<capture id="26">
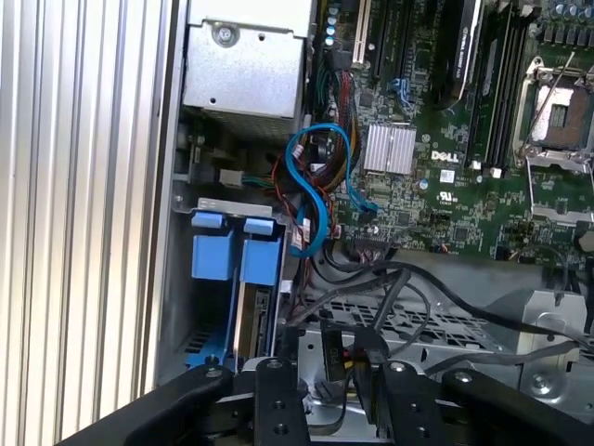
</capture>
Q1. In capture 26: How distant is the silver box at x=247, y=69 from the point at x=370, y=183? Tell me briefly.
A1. It's about 7.1 in.

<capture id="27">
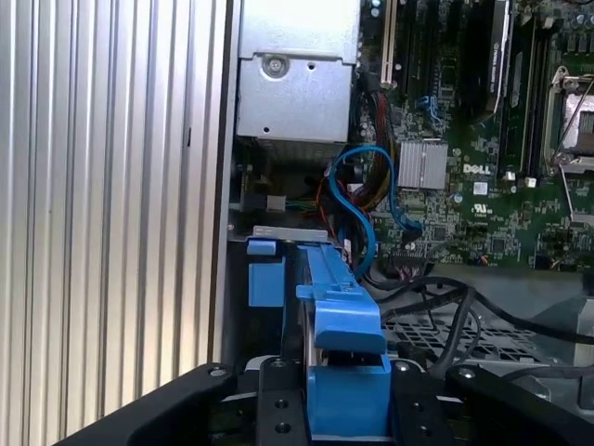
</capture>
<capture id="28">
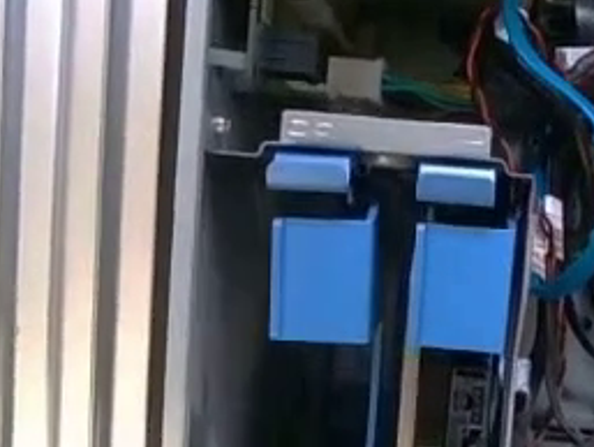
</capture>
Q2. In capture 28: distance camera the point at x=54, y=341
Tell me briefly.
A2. Its depth is about 14.6 in.

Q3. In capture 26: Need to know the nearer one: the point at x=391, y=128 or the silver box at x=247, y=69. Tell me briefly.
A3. The silver box at x=247, y=69 is in front.

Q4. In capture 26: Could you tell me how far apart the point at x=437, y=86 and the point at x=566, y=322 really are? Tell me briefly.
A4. It comes to 8.3 in.

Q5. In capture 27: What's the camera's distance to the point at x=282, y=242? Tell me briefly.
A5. It's roughly 8.6 in from the lens.

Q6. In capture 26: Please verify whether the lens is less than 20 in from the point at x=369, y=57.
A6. Yes.

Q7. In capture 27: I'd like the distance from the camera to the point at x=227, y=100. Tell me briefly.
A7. It's about 7.8 in away.

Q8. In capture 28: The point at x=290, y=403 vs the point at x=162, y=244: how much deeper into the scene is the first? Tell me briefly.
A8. It's 4.6 in deeper.

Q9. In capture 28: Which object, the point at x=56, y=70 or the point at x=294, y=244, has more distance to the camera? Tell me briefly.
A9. I'd go with the point at x=56, y=70.

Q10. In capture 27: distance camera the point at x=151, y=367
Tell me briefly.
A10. It's 15.1 in away.

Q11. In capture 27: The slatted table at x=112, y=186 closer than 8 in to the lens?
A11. No.

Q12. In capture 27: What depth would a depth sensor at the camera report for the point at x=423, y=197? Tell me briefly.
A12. 13.7 in.

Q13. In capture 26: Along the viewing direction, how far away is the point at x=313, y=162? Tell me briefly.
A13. Somewhere near 12.6 in.

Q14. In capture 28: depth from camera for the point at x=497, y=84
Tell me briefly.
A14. Around 9.8 in.

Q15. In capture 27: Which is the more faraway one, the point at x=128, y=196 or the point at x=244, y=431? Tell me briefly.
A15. The point at x=128, y=196 is further away.

